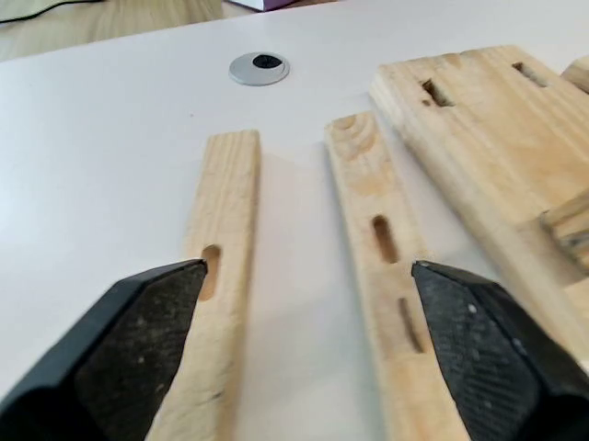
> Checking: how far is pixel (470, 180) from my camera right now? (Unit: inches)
6.7 inches.
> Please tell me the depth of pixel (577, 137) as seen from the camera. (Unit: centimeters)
18.2 centimeters.
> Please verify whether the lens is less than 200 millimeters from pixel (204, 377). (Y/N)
Y.
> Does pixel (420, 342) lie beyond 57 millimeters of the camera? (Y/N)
Y.
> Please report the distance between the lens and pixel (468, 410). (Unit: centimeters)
6.5 centimeters.
